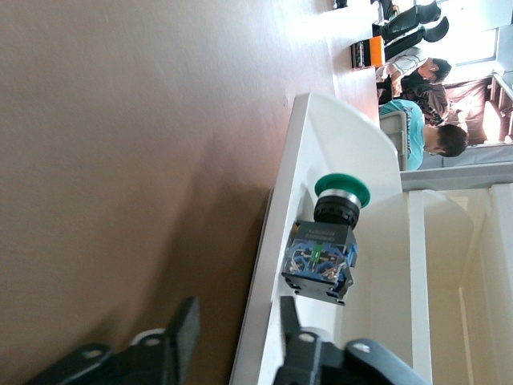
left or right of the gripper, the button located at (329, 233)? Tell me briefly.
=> The button located at (329, 233) lies to the gripper's right.
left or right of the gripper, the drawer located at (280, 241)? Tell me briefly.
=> The drawer located at (280, 241) lies to the gripper's right.
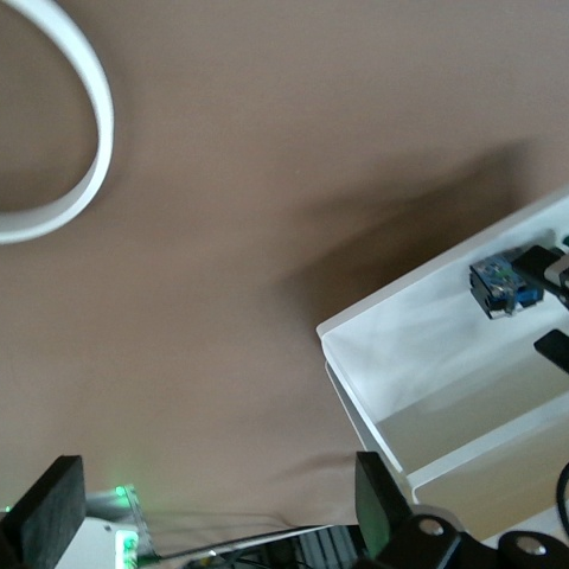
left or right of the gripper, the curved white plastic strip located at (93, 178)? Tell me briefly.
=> The curved white plastic strip located at (93, 178) lies to the gripper's left.
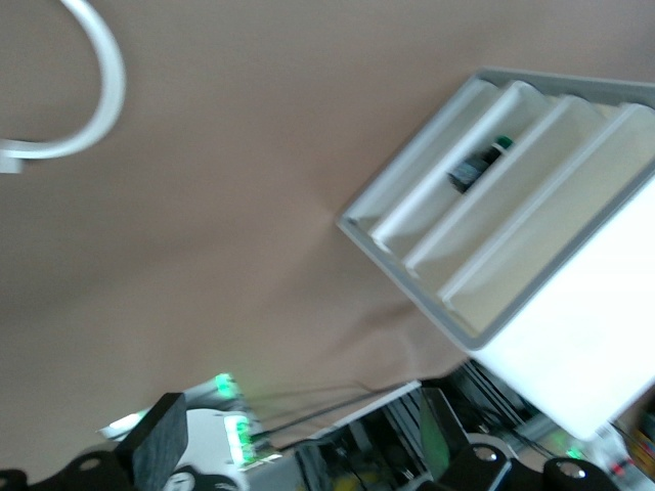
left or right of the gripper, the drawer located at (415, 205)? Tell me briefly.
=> The drawer located at (415, 205) lies to the gripper's right.
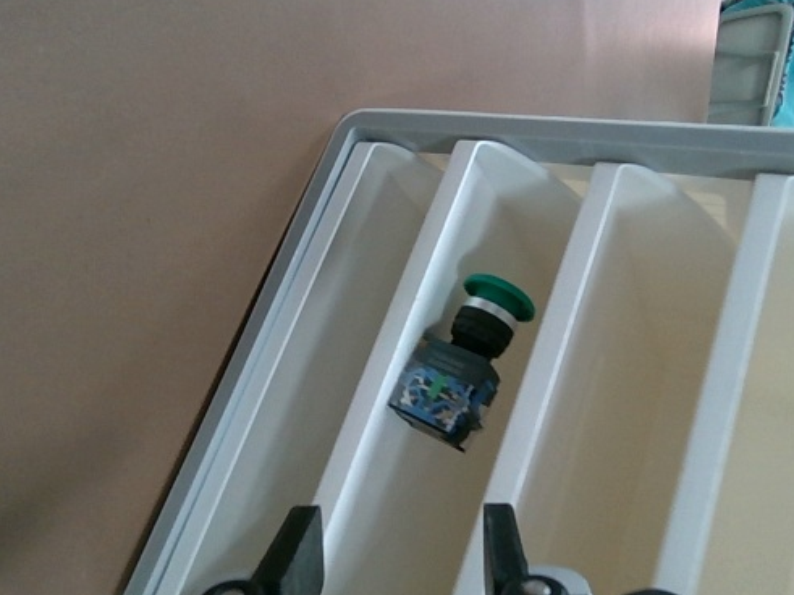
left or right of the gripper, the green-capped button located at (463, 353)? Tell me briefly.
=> The green-capped button located at (463, 353) lies to the gripper's right.
